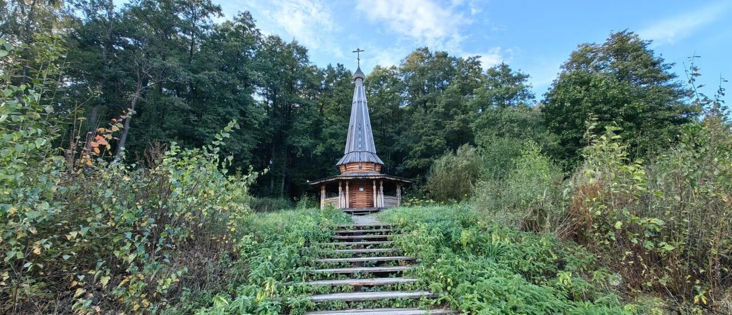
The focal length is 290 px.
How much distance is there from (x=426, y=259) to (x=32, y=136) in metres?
5.05

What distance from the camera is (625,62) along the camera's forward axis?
1886 centimetres

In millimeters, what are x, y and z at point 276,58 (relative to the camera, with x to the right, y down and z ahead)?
(-7522, -8363, 24203)

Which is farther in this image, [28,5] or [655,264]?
[28,5]

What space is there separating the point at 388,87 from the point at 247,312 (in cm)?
2706

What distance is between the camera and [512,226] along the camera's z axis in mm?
5441

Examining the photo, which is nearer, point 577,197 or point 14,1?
point 577,197

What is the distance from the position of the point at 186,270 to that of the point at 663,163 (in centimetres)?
667

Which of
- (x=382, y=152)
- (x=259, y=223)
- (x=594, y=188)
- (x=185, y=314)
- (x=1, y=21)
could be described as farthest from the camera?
(x=382, y=152)

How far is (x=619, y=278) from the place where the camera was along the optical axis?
13.2ft

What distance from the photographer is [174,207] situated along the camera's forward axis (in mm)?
3613

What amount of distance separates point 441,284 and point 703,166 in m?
3.76

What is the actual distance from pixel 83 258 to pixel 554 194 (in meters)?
7.20

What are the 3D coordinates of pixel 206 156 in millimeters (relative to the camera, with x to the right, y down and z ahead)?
(-2407, -9, 4336)

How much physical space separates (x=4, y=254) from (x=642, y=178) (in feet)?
25.2

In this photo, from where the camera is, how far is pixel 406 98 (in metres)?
29.2

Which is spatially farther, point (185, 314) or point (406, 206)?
point (406, 206)

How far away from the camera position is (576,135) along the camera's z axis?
1563 centimetres

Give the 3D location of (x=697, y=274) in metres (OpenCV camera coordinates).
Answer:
(4.34, 1.53, 3.77)

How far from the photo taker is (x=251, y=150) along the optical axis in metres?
23.4

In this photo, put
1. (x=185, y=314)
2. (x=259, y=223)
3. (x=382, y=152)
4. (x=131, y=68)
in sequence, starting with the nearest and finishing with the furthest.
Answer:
1. (x=185, y=314)
2. (x=259, y=223)
3. (x=131, y=68)
4. (x=382, y=152)

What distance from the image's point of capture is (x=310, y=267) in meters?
4.68

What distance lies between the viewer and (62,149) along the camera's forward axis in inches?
122
